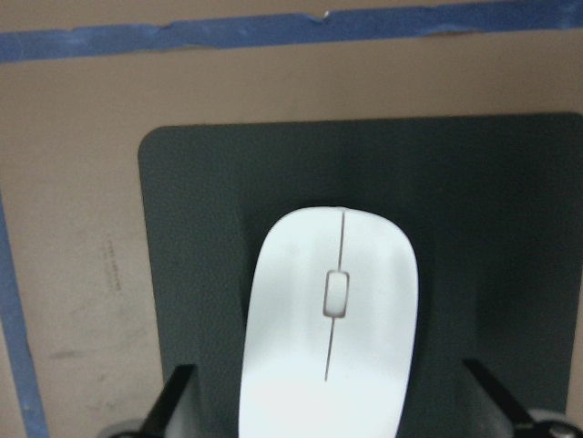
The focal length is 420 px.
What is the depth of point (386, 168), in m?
0.15
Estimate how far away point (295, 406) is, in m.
0.15
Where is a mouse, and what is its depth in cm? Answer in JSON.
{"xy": [332, 315], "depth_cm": 14.2}
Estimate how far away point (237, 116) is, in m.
0.15
